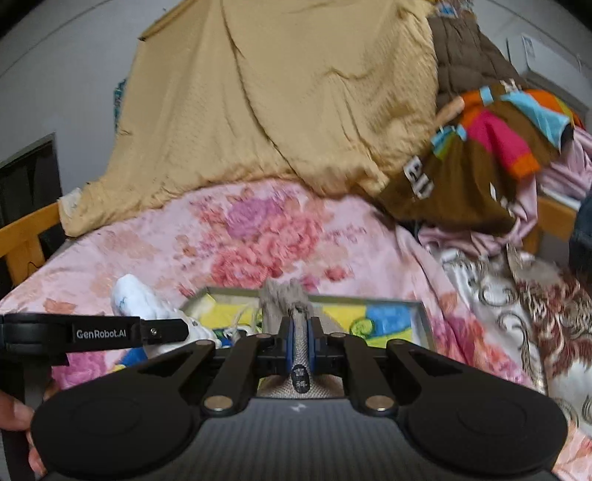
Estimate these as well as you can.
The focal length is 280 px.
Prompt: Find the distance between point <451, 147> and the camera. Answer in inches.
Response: Estimated at 19.5 inches.

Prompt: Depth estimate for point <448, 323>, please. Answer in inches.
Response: 13.6 inches.

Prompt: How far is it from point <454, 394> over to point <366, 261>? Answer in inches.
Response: Looks like 19.5 inches.

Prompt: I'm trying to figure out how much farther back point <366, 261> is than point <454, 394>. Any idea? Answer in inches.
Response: 19.1 inches behind.

